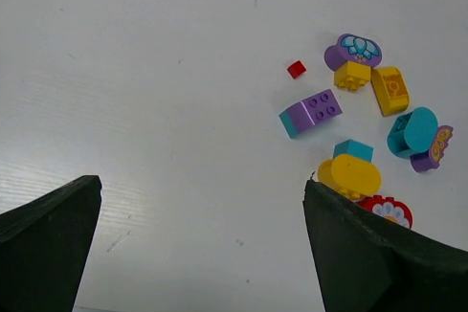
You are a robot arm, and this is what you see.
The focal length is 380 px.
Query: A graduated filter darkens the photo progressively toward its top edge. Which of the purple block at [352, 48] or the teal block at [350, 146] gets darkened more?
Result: the purple block
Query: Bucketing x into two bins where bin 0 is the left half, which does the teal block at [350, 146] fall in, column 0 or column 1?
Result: column 1
